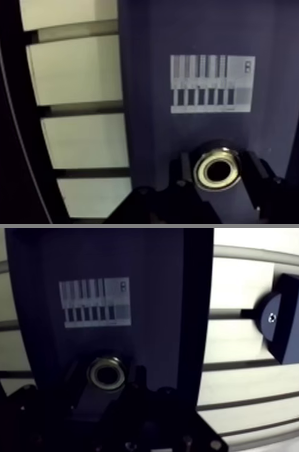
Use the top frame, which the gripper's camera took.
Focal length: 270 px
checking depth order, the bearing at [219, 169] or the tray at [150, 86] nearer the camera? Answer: the tray
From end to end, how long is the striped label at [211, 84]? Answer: 50 millimeters
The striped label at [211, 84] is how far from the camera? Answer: 157 millimeters
